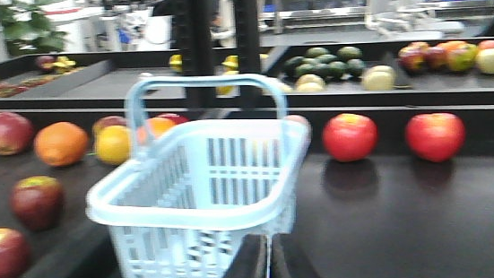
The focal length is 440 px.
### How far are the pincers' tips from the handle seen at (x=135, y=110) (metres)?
0.428 metres

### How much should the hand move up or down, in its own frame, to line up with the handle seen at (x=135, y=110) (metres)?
down 0.063 metres

